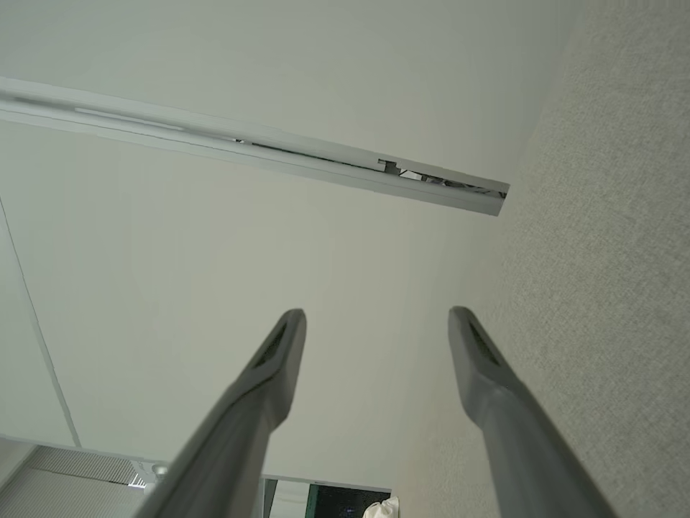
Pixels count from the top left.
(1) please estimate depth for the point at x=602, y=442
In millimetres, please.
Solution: 169 mm
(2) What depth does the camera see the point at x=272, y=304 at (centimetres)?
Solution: 81.9 cm
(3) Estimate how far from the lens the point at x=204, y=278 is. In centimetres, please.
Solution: 80.8 cm
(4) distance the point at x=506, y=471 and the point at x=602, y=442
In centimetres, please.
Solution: 15.3 cm
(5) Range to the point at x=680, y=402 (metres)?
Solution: 0.132 m
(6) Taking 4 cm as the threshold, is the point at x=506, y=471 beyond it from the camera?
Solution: Yes
